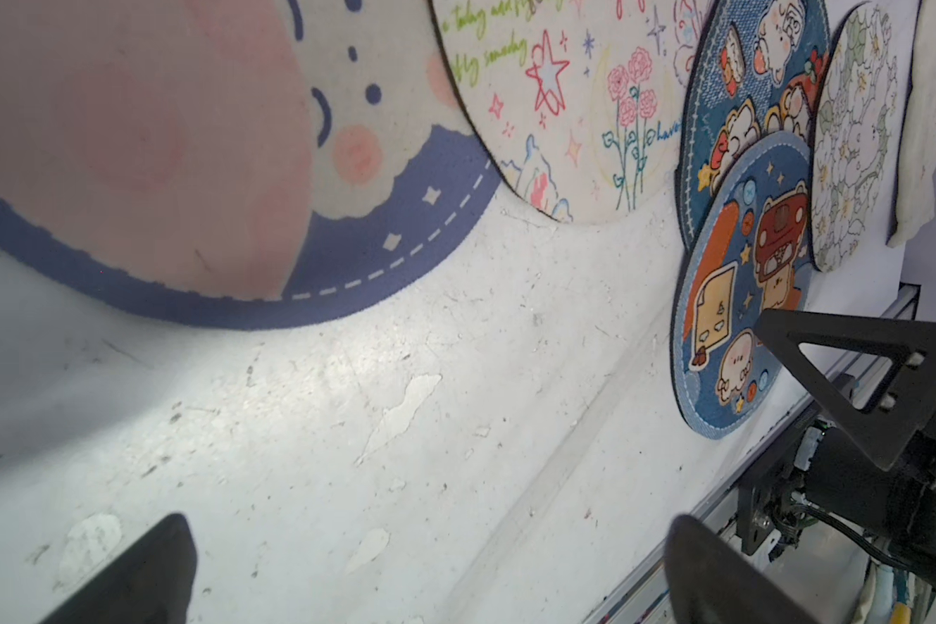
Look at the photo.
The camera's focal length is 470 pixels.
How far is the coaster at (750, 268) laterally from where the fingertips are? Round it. right 19 cm
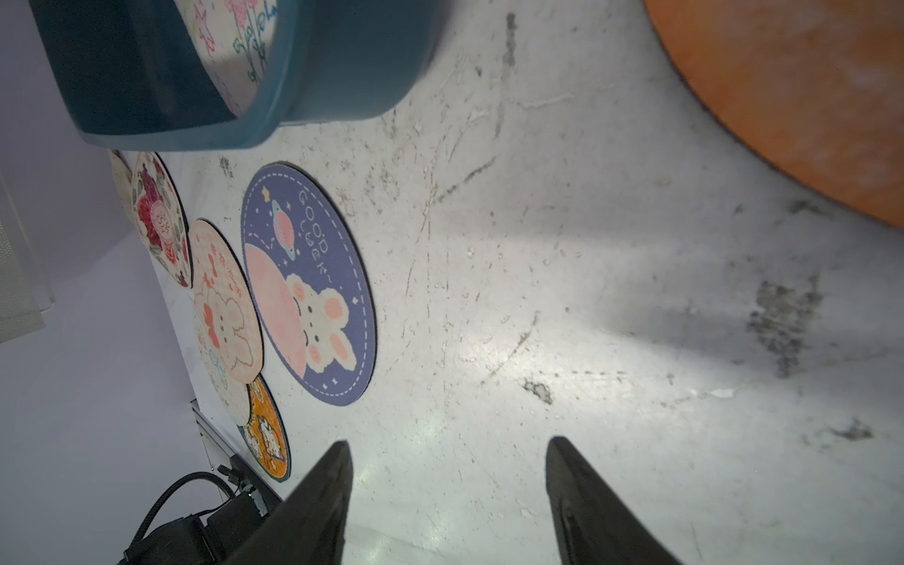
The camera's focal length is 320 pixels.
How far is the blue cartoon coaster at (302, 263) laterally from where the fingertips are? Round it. left 11 cm
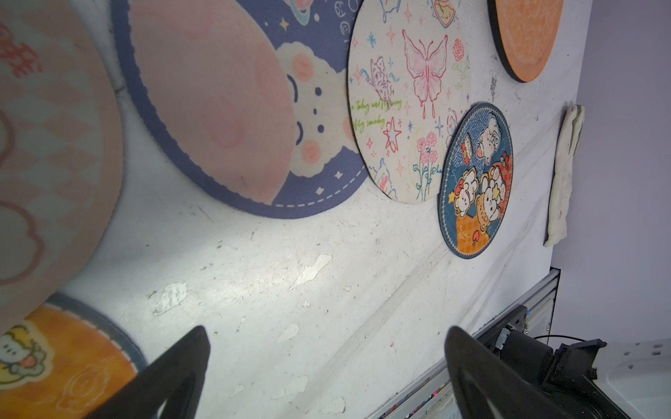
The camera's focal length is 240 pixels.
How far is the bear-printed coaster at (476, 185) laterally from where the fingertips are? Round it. right 18 cm
